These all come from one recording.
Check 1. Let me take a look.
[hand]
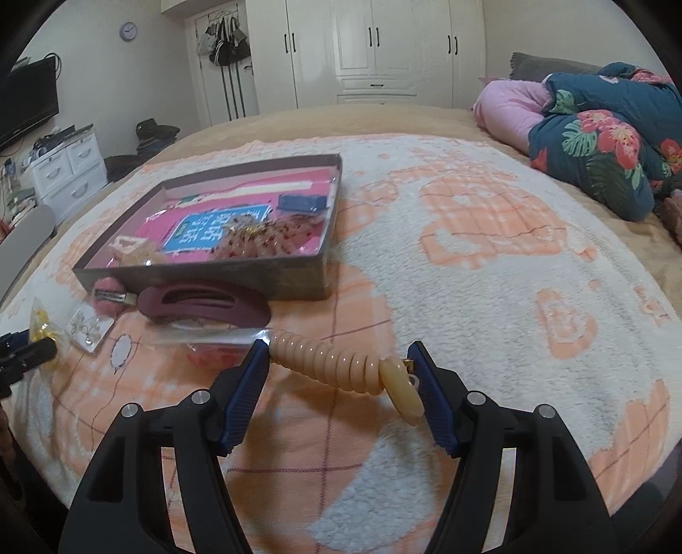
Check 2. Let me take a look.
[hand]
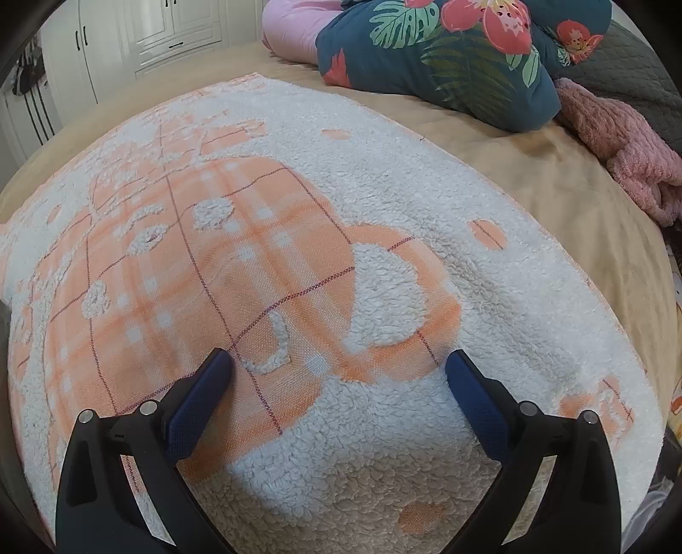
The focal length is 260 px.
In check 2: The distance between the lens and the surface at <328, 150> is 16.6 centimeters.
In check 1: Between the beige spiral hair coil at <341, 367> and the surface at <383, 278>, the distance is 10.3 centimeters.
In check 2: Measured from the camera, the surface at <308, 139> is 17.4 centimeters away.
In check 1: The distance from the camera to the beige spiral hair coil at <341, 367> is 9.7 centimeters.
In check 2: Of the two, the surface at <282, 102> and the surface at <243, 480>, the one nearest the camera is the surface at <243, 480>.
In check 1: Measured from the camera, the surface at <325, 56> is 179.3 centimeters away.
